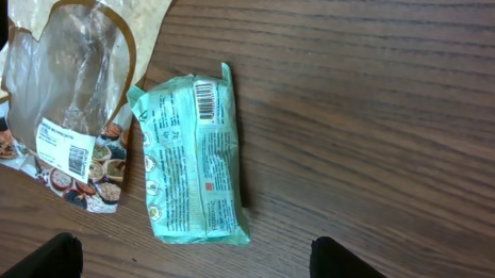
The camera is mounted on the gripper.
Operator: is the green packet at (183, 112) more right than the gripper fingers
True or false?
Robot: False.
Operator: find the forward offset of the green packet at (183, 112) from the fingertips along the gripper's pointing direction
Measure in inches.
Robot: 5.9
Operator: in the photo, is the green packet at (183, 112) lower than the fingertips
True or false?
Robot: False.
